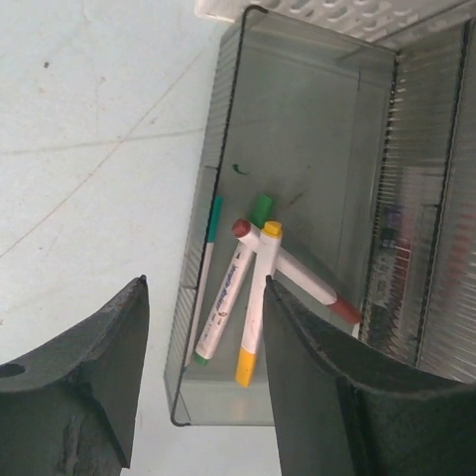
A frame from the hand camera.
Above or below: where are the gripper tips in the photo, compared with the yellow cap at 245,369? Above.
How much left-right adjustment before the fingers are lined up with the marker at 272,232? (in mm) 39 millimeters right.
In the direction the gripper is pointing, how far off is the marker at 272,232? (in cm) 8.2 centimeters.
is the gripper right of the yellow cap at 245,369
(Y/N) N.
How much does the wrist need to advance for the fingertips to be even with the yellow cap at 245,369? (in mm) 34 millimeters.
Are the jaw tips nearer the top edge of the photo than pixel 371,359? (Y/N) Y.
